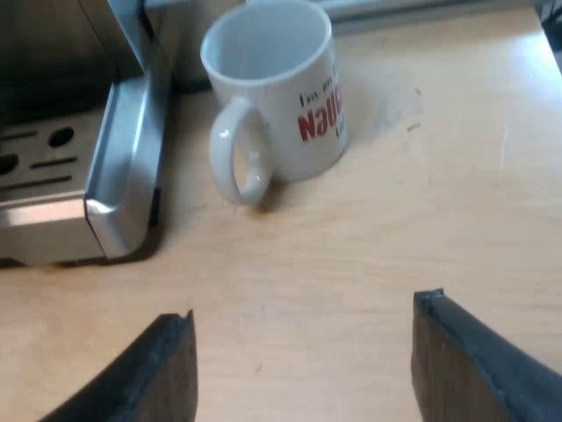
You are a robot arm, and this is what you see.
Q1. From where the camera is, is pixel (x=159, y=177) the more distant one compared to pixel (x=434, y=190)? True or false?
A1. true

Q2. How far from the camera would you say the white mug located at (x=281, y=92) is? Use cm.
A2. 30.6cm

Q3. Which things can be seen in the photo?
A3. A mug, a slotted metal appliance, a tabletop and two dark gripper fingers.

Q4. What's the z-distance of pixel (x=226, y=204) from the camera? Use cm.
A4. 37.6cm

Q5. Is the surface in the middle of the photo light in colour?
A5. Yes, it is.

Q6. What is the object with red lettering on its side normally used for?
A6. It is normally used for holding drinks such as coffee or tea.

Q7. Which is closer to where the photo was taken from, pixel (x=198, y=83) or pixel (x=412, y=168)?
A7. pixel (x=412, y=168)

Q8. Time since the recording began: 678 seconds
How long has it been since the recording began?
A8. 678 seconds

